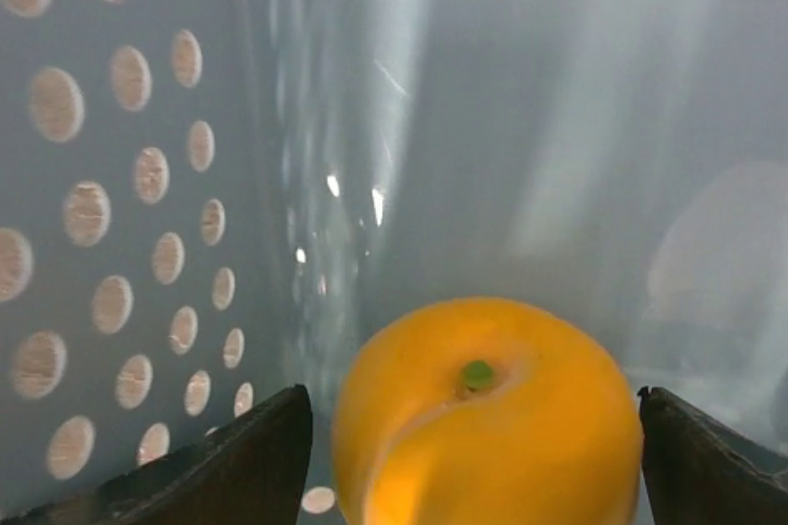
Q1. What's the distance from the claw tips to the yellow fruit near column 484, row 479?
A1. The fingertips are 1.7 in from the yellow fruit near column 484, row 479.

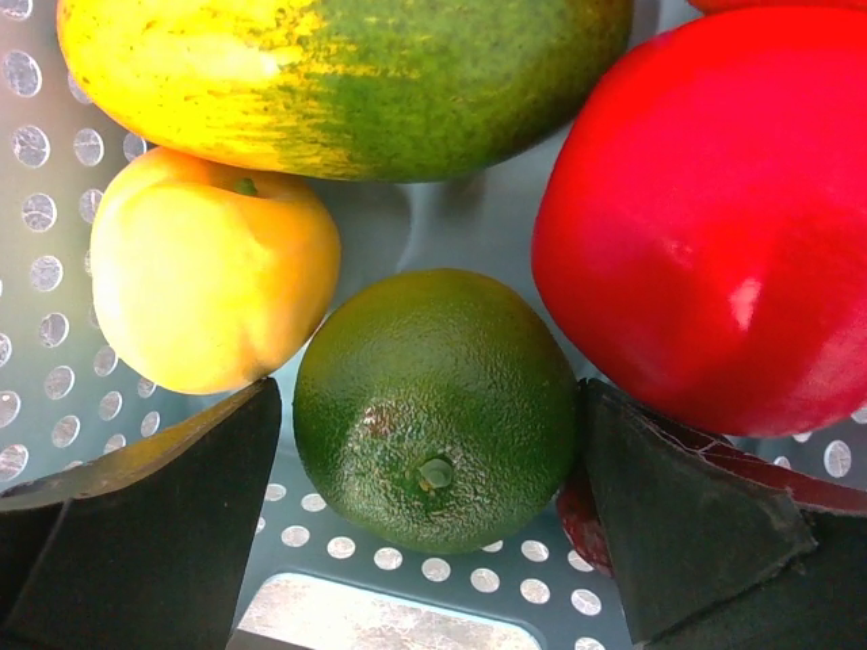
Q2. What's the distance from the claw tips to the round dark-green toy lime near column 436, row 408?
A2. The fingertips are 1.4 in from the round dark-green toy lime near column 436, row 408.

